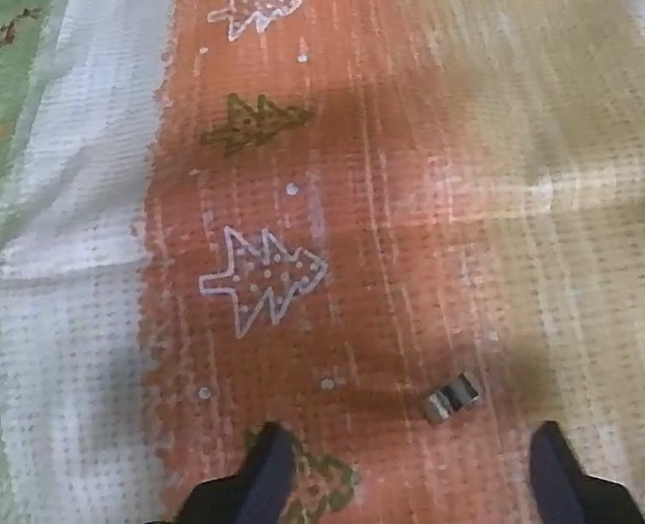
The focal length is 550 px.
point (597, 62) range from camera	0.196 metres.
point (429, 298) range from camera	0.171 metres.
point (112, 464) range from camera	0.159 metres.
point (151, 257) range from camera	0.184 metres.
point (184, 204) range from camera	0.189 metres.
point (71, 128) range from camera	0.215 metres.
